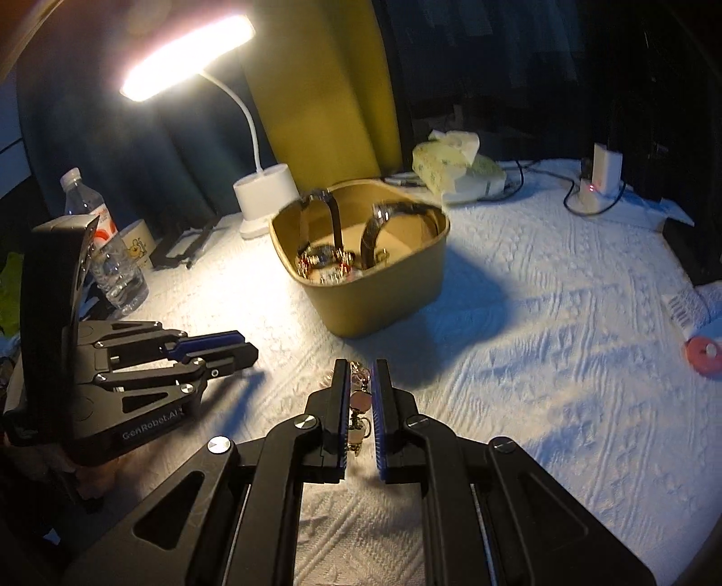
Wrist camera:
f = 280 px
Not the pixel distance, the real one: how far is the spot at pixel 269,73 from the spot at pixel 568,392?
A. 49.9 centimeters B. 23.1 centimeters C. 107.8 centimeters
A. 49.9 centimeters

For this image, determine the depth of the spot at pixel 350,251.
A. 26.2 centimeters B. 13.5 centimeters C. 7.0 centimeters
A. 26.2 centimeters

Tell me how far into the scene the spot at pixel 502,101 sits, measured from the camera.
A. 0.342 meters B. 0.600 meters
A. 0.342 meters

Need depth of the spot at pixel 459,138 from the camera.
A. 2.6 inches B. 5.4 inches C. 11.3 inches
C. 11.3 inches

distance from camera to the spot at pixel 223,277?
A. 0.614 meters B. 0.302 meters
B. 0.302 meters

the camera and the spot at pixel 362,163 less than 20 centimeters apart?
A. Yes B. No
B. No

